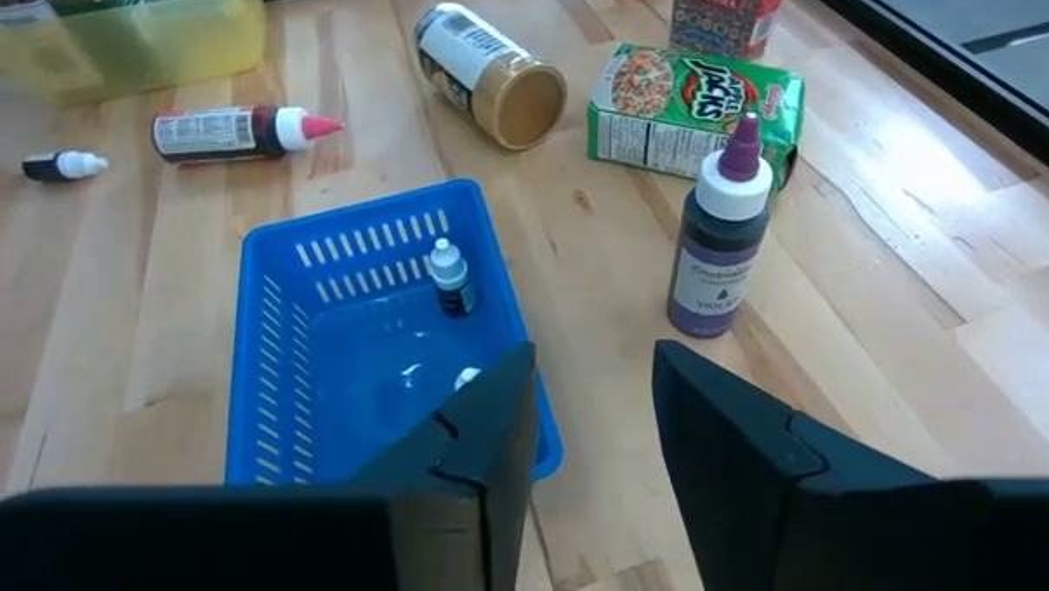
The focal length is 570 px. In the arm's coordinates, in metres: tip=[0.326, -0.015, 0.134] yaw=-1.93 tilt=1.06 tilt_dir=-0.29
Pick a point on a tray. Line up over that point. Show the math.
Tray: at (356, 374)
Spot straight below the gripper: (619, 561)
Gap right in the picture ~ -0.122 m
Gap up in the picture ~ 0.084 m
Picture right, in the arm's axes = (cos(yaw), sin(yaw)) = (cos(-1.93), sin(-1.93)) = (-0.352, -0.936)
Picture up, in the arm's axes = (-sin(yaw), cos(yaw)) = (0.936, -0.352)
Move = gap right * picture right + gap up * picture up = -0.122 * (-0.352, -0.936) + 0.084 * (0.936, -0.352) = (0.122, 0.085) m
Goal = tip + move = (0.326, -0.015) + (0.122, 0.085) = (0.448, 0.070) m
Distance to move = sqrt(0.122**2 + 0.085**2) = 0.149 m
Already lined up (within 0.02 m)? 0.149 >= 0.02, so no
